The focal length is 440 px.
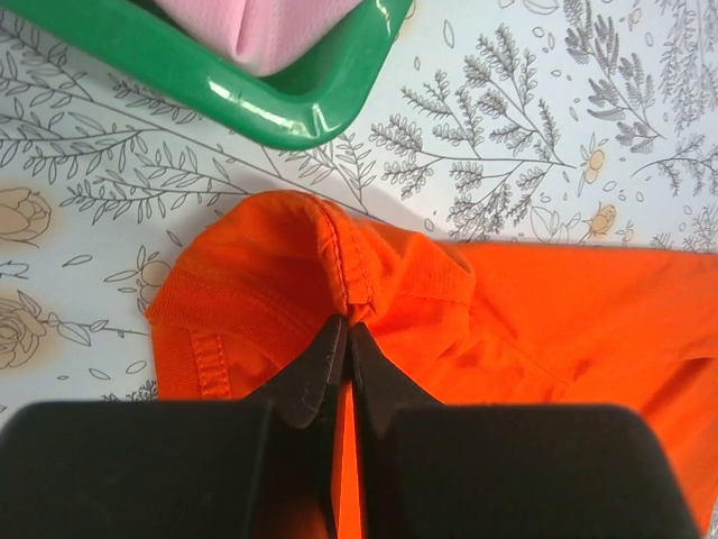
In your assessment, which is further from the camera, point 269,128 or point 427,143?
point 427,143

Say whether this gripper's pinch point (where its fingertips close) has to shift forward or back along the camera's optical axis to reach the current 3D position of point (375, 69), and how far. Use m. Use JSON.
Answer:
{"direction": "back", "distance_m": 0.052}

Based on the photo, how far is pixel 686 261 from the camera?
0.296m

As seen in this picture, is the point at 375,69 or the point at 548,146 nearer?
the point at 375,69

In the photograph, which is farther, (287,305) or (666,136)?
(666,136)

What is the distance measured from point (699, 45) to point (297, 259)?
0.248 m

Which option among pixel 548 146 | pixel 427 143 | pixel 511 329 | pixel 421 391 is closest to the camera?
pixel 421 391

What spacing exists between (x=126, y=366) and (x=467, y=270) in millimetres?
145

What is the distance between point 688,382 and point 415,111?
1.121ft

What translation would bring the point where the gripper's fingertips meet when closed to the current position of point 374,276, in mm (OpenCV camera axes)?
(10, -17, 6)

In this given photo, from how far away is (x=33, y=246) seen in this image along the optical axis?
0.442ft

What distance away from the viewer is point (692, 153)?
264mm

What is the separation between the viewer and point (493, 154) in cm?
19.9

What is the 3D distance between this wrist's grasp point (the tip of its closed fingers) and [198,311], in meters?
0.054

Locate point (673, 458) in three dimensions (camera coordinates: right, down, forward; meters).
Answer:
(0.292, 0.167, 0.392)

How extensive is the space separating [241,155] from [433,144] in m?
0.080

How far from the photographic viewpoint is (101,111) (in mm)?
130

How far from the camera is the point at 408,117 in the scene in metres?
0.175

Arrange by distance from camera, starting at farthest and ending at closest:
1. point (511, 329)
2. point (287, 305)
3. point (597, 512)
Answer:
point (511, 329) > point (287, 305) > point (597, 512)

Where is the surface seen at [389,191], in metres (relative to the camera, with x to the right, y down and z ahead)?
(0.016, -0.034, 0.183)

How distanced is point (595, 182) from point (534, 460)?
9.61 inches

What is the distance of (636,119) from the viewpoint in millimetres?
232

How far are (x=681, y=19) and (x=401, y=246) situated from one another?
7.71 inches

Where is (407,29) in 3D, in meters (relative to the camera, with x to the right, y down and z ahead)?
(0.021, -0.091, 0.162)

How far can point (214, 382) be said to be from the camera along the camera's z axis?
0.550ft

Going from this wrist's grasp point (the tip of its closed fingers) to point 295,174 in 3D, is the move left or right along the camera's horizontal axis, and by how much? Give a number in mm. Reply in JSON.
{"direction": "left", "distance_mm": 19}

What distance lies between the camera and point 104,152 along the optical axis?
0.441 feet
